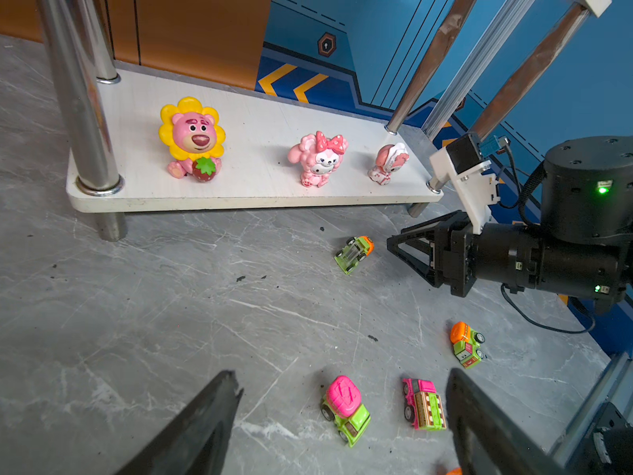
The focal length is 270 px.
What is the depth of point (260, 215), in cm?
36.4
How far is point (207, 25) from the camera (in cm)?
47.2
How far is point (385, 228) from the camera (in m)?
0.467
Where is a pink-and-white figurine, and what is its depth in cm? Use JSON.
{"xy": [391, 155], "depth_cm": 37.7}
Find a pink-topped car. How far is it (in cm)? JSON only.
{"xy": [423, 411], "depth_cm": 26.9}
